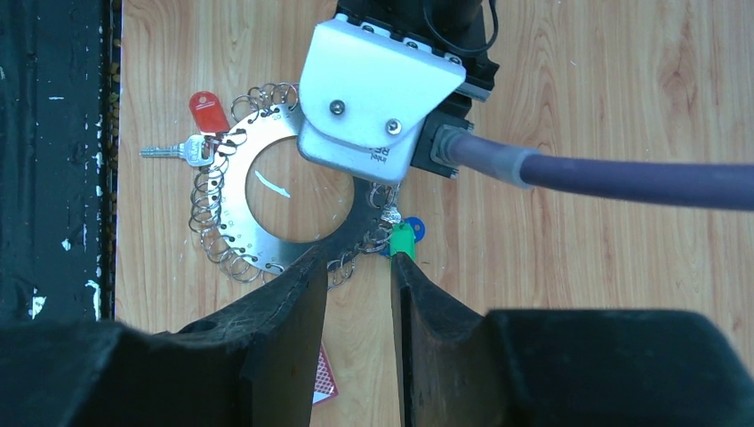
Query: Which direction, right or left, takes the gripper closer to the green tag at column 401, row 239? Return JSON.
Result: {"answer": "right"}
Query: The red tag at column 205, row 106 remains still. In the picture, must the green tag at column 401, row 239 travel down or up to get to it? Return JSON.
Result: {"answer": "up"}
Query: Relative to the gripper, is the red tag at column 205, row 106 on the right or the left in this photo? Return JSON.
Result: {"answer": "left"}
